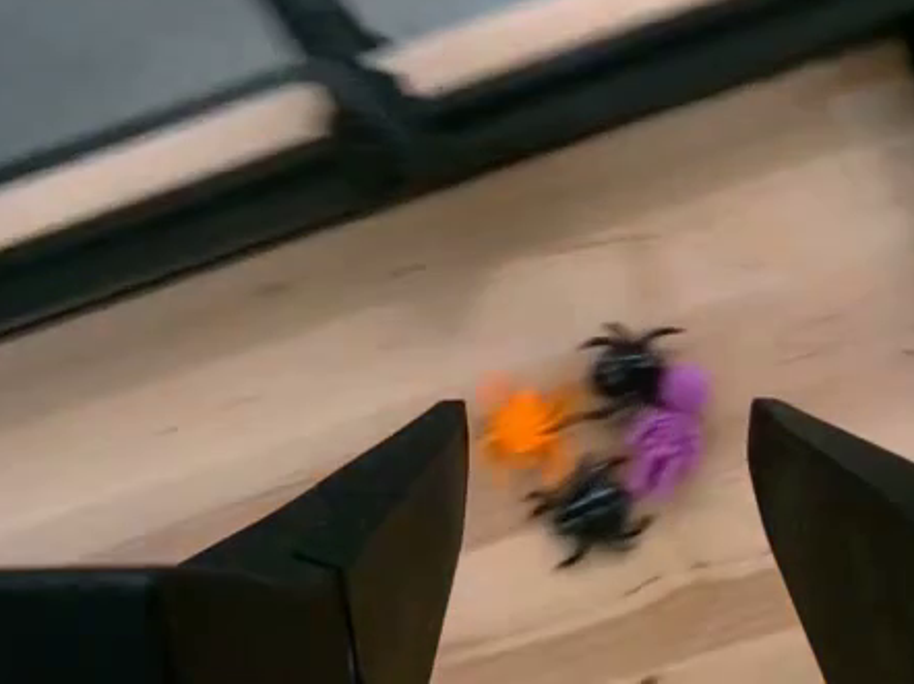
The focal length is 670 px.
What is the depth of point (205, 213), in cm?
17.5
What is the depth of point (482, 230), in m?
0.182
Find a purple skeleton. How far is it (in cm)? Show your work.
Location: (662, 443)
Edge pixels: (657, 495), (673, 365)
Size in the image = √((673 - 657)² + (495 - 365)²) = 131 px
True size ≈ 3.4 cm
Distance from the camera = focal length · true size / size in the image = 670 · 3.4 / 131 = 17.4 cm
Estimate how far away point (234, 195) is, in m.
0.173
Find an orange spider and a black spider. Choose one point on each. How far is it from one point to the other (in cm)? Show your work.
Orange spider: pixel (526, 416), depth ≈ 17.6 cm
Black spider: pixel (590, 505), depth ≈ 17.5 cm
Difference in the image plane ≈ 2.9 cm
Depth difference = 17.6 - 17.5 = 0.1 cm
Distance = √(difference in the image plane² + depth difference²) = √(2.9² + 0.1²) = 2.9 cm
